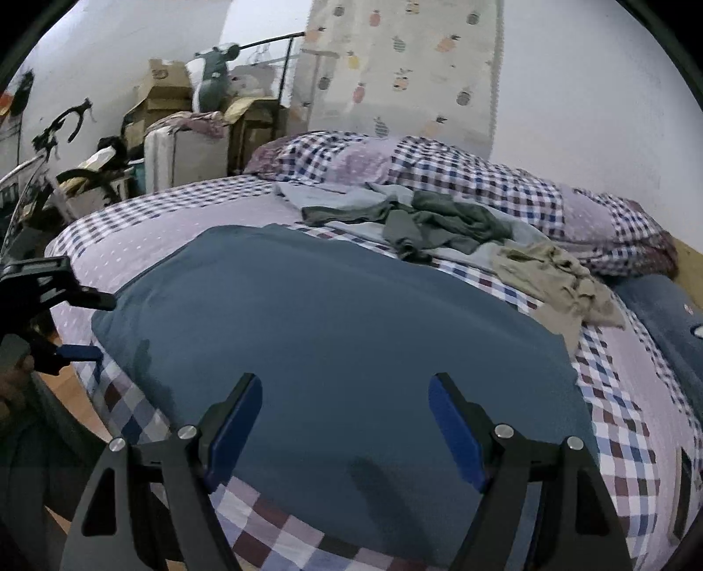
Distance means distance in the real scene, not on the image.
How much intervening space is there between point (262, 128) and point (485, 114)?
47.37 inches

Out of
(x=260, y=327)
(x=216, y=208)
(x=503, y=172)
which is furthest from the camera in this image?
(x=503, y=172)

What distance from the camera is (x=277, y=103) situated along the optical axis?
124.6 centimetres

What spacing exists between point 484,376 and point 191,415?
23.7 cm

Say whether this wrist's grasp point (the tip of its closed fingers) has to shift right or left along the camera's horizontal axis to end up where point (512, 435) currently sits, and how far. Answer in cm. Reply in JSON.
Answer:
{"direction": "right", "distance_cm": 5.0}

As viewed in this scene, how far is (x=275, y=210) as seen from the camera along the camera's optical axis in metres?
0.614

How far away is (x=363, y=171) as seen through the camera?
86.9cm

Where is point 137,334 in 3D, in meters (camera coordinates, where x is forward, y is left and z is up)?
(0.202, 0.203, -0.028)

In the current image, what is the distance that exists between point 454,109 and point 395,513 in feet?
4.902

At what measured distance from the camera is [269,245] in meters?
0.358

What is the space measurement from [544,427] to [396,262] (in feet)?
0.939

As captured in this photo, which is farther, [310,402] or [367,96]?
[367,96]

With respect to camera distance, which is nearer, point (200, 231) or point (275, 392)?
point (275, 392)

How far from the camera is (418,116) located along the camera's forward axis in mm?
1099

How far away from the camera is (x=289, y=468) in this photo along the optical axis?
5.58 inches

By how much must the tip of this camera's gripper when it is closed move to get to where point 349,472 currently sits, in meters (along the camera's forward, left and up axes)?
(0.011, 0.000, -0.065)

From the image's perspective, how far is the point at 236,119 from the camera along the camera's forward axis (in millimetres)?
1122

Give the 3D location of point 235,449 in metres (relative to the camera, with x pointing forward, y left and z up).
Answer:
(0.073, 0.036, -0.047)

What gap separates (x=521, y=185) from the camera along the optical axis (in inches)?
28.64

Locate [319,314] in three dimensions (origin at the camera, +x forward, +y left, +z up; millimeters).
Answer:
(254, 26, -9)

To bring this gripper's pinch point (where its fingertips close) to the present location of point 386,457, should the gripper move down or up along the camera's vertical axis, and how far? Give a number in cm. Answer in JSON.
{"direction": "down", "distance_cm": 6.0}

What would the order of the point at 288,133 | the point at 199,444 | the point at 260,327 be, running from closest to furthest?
the point at 199,444 < the point at 260,327 < the point at 288,133

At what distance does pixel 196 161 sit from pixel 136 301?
1195mm

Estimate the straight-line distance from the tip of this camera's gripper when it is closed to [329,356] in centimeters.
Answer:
8.6

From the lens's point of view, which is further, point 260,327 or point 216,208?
point 216,208

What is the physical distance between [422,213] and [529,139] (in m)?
0.996

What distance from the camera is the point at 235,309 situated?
24.4 centimetres
